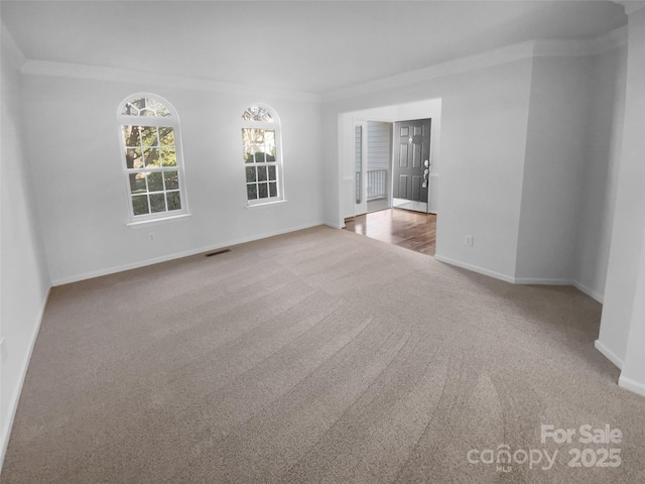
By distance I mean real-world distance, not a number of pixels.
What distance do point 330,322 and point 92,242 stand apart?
10.3 ft

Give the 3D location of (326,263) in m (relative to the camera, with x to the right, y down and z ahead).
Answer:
(0.05, 0.28, 4.55)

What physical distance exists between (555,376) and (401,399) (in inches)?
42.2

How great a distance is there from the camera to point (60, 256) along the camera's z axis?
13.1 feet

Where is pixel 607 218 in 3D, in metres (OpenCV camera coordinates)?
(2.61, -0.22, 3.18)

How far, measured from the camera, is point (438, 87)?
414cm

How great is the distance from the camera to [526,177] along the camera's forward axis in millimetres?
3553

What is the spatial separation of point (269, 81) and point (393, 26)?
2353mm

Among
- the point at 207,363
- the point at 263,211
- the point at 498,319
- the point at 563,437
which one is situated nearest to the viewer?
the point at 563,437

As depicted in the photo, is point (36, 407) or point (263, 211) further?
point (263, 211)

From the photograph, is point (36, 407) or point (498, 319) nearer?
point (36, 407)

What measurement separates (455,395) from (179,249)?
160 inches

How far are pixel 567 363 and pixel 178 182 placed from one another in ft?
15.5

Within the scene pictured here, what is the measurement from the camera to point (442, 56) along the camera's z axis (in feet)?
12.2

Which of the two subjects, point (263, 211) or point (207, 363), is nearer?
point (207, 363)

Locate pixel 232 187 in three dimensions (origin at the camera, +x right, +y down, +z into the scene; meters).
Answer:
(-1.37, -0.83, 5.27)

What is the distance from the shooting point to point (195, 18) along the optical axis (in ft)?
8.48

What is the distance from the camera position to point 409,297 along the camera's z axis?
3484 millimetres

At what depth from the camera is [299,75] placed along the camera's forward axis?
4414mm

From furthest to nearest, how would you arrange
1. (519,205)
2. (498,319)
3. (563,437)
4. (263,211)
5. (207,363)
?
(263,211) > (519,205) > (498,319) > (207,363) > (563,437)

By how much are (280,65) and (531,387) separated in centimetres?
382

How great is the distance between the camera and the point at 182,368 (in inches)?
96.7

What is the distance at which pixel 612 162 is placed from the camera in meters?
3.10
